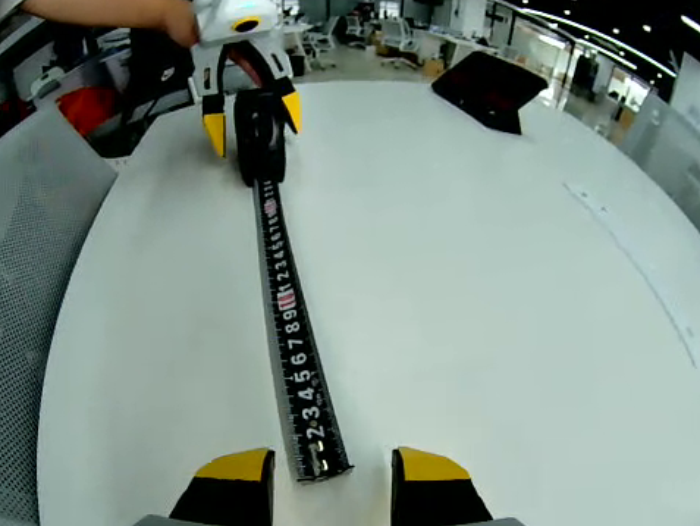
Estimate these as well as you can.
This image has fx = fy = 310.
Prompt: How far into the scene is pixel (305, 523), counting from the camera?
Response: 10.8 centimeters.

Prompt: Pixel (137, 398) is how far from pixel (465, 451)?
Response: 19.2 centimeters.

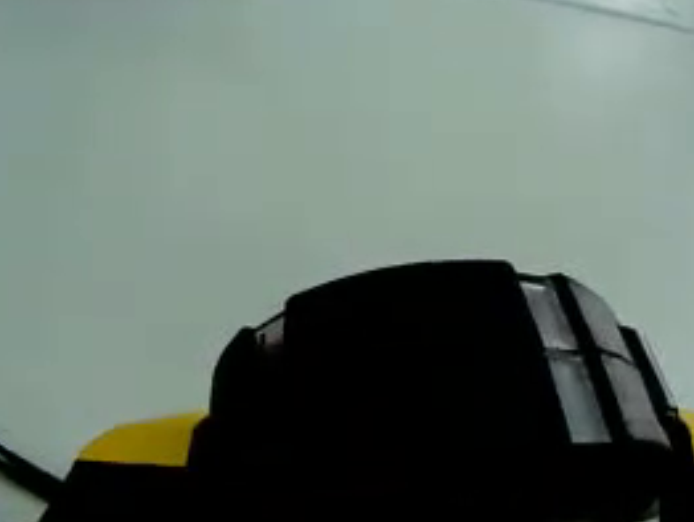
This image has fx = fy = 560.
Prompt: How far into the scene is pixel (374, 197), counting from the camera?
Response: 22.8 centimeters.

Prompt: Pixel (372, 91) is how far from pixel (149, 284)?
Response: 15.9 centimeters.

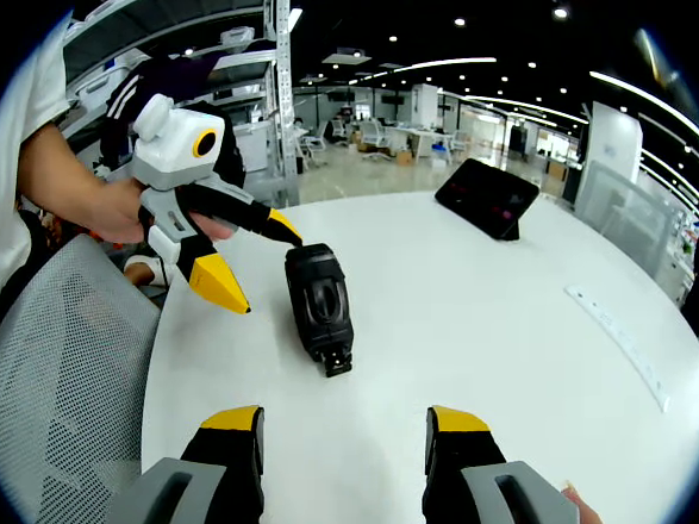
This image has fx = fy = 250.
Prompt: How far into the scene is pixel (387, 256), counting from the camera?
Response: 36.1 centimeters.

Prompt: Pixel (183, 404) is how far from pixel (372, 399)?
Response: 17.2 centimeters.

